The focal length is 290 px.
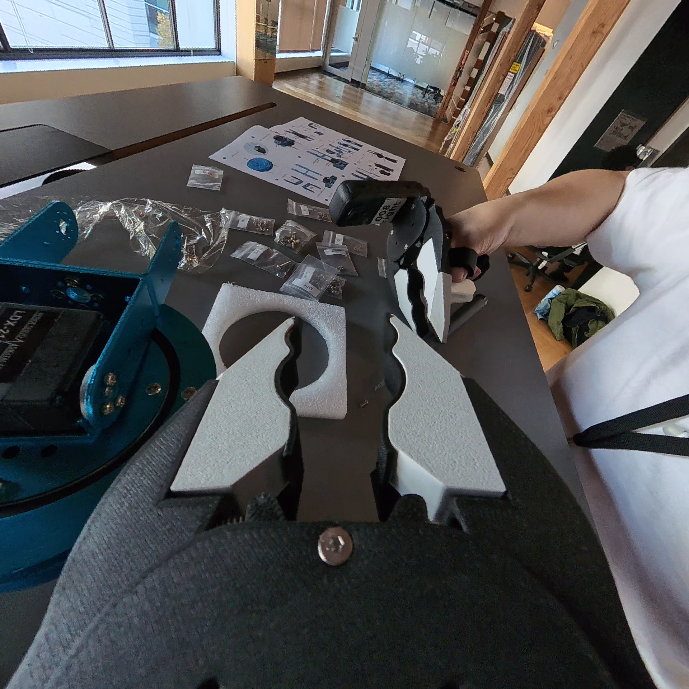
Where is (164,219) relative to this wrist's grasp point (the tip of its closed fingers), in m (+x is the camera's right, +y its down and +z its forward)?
(-0.192, -0.120, 0.157)

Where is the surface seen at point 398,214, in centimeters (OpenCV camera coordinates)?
(6.1, -14.9, 33.1)

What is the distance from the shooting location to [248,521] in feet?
0.188

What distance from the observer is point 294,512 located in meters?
0.174

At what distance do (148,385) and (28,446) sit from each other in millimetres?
38

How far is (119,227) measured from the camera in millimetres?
290

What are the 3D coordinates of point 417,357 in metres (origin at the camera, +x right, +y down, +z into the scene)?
(0.026, 0.005, 0.103)

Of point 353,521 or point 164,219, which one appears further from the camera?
point 164,219

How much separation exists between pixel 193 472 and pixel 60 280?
0.377ft

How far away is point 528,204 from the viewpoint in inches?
12.61

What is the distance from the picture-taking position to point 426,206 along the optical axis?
29.7 centimetres

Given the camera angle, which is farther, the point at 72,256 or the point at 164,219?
the point at 164,219

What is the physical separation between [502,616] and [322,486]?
15.9 centimetres

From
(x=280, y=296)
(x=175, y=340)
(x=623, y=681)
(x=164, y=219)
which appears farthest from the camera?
(x=164, y=219)

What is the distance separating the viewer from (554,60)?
1.976 meters

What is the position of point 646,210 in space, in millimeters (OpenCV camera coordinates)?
(344, -153, 330)

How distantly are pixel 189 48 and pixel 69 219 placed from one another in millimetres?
6231

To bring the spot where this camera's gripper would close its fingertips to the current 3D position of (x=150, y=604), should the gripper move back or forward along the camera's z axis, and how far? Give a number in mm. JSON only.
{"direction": "back", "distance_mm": 109}

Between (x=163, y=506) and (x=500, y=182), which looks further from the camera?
(x=500, y=182)

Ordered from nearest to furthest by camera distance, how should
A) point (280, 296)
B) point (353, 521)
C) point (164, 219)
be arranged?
point (353, 521)
point (280, 296)
point (164, 219)

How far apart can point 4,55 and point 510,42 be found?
4984 millimetres

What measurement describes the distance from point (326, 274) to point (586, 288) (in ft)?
11.728

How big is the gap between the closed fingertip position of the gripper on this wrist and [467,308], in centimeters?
21.7

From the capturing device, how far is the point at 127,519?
58mm

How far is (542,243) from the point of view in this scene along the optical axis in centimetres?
37.4

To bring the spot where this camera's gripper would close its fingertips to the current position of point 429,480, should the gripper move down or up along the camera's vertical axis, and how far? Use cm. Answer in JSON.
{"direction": "down", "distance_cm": 4.5}

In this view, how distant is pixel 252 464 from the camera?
6.8 cm
